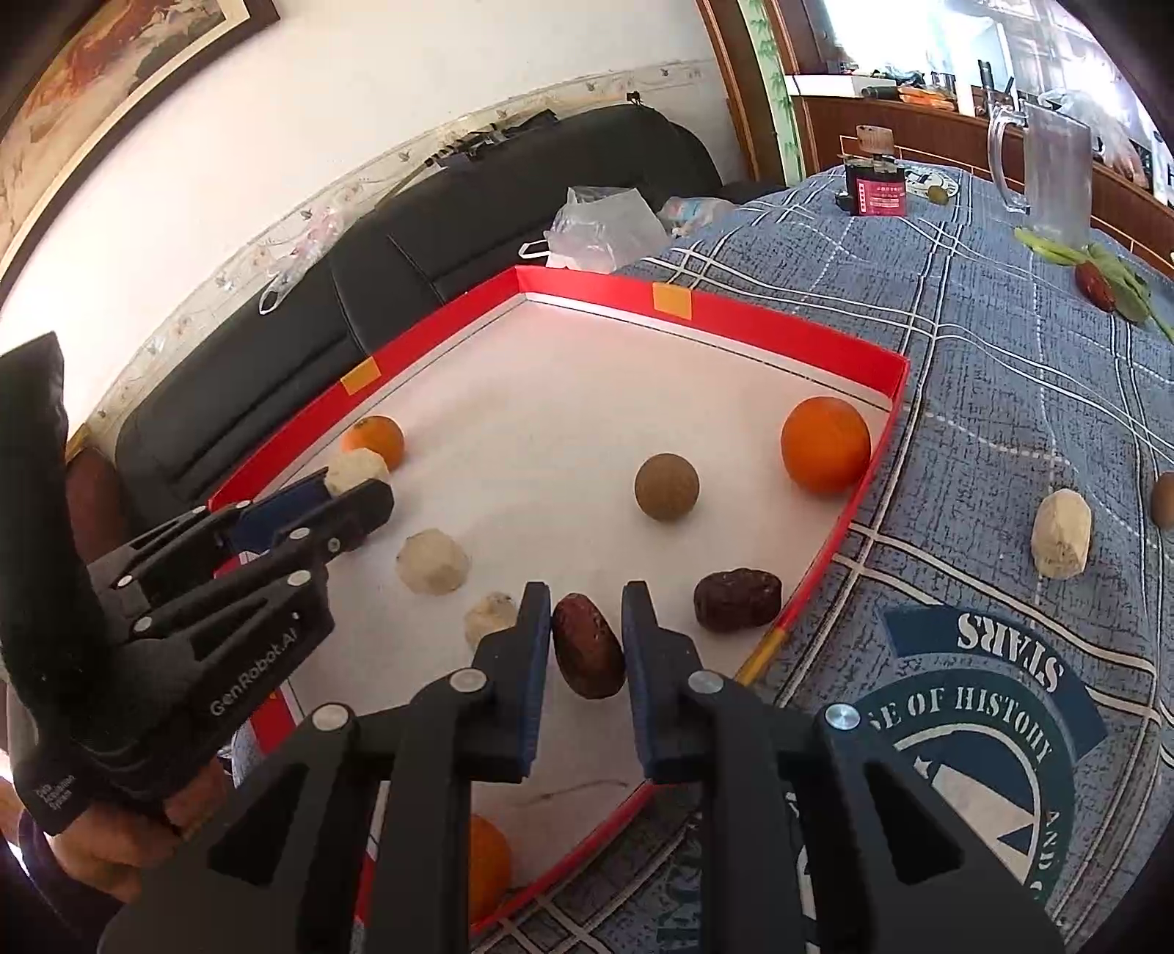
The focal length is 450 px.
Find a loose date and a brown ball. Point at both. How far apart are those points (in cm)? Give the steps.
Loose date: pixel (736, 600), depth ≈ 11.5 cm
Brown ball: pixel (666, 486), depth ≈ 14.2 cm
Offset across the image ≈ 3.4 cm
Depth offset = 14.2 − 11.5 = 2.7 cm
Distance = √(offset across the image² + depth offset²) = √(3.4² + 2.7²) = 4.3 cm
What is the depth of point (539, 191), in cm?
87.6
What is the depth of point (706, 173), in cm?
99.4
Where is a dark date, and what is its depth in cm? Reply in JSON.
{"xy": [588, 655], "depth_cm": 10.6}
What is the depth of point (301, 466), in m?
0.236
